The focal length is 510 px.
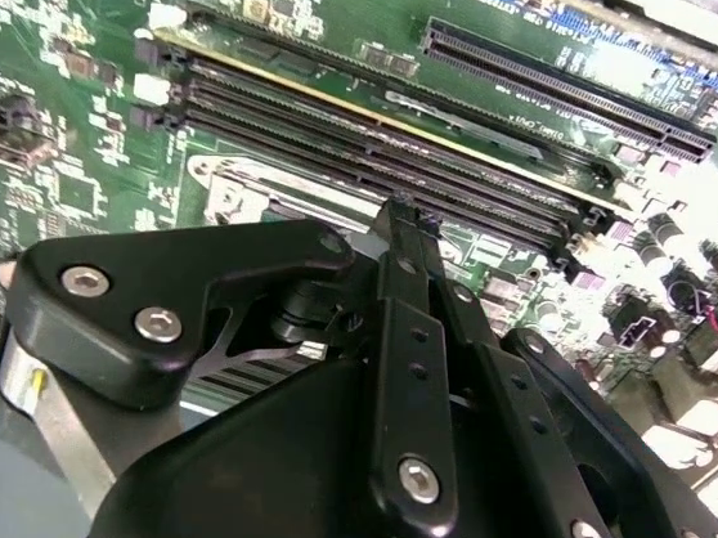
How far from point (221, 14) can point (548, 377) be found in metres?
0.133

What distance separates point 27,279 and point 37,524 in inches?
6.51

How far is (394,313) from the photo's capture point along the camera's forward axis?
9.2cm

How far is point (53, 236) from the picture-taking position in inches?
8.14

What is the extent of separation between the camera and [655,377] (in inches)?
7.83

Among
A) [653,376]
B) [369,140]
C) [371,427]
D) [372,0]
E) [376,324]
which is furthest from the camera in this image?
[653,376]

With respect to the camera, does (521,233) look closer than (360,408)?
No

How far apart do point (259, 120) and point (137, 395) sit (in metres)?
0.115

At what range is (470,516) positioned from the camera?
0.069m

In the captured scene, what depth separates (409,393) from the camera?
0.248 feet

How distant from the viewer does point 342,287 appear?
0.109 m

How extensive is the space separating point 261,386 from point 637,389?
15.8cm

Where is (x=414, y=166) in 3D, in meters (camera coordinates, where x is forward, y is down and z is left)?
(0.167, -0.033, -0.018)

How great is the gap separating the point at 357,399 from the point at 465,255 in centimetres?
11.6

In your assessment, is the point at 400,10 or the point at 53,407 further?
the point at 400,10

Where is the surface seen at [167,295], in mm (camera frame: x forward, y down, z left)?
(77, 4, 29)

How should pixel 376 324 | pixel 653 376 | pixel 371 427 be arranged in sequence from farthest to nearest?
pixel 653 376 → pixel 376 324 → pixel 371 427

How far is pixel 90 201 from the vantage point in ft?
0.638

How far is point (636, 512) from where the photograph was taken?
85 mm

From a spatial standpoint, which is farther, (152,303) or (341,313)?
(341,313)

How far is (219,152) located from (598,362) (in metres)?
0.168

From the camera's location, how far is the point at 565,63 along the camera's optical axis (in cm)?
14.6

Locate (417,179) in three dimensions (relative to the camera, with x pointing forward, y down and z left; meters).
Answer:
(0.168, -0.029, -0.019)
